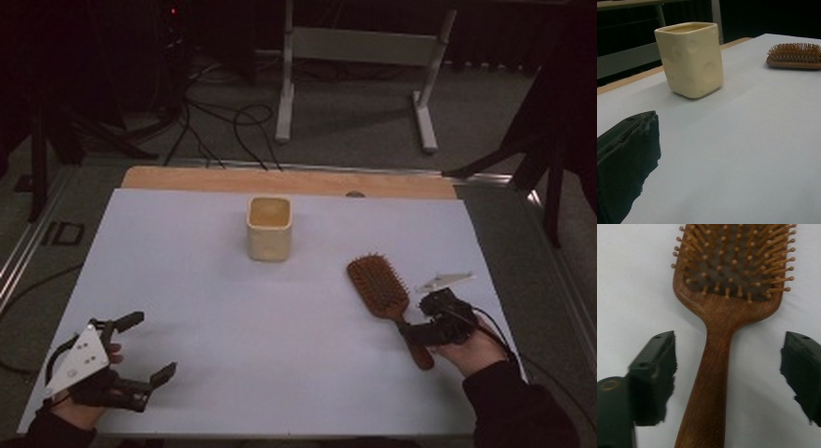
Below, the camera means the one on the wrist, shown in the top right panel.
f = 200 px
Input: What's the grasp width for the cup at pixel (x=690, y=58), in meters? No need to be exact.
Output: 0.10
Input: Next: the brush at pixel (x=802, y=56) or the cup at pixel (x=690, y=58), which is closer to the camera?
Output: cup
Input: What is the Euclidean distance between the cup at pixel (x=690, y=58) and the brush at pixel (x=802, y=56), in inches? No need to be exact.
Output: 9
